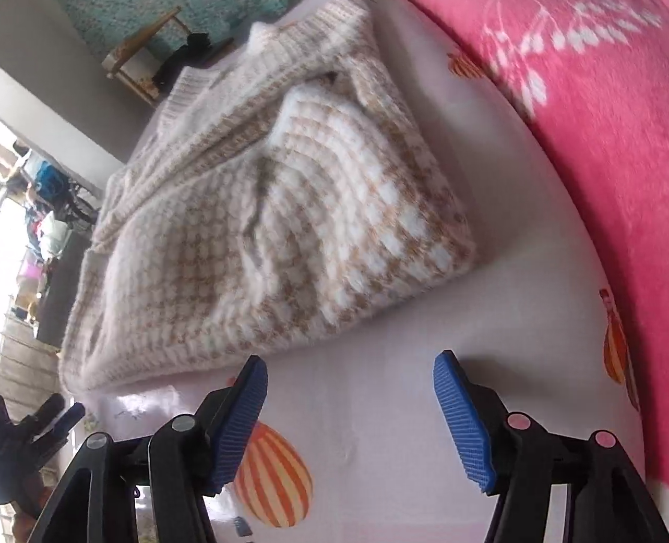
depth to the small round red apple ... Not visible
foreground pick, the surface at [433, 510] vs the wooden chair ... The surface at [433, 510]
